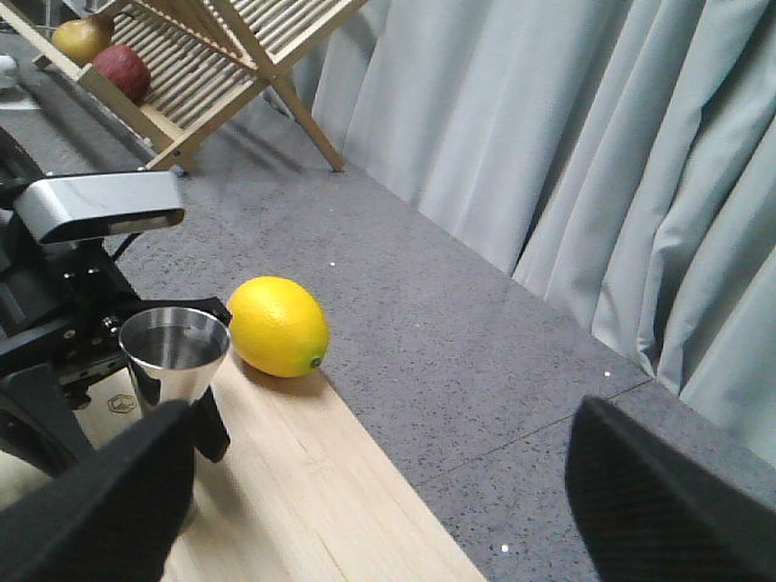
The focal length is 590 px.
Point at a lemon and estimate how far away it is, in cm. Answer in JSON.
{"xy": [280, 325], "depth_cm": 39.8}
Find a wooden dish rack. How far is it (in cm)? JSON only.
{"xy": [207, 62], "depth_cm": 80.9}
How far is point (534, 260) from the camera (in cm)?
70.5
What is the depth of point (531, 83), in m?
0.672
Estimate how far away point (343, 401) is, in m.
0.456
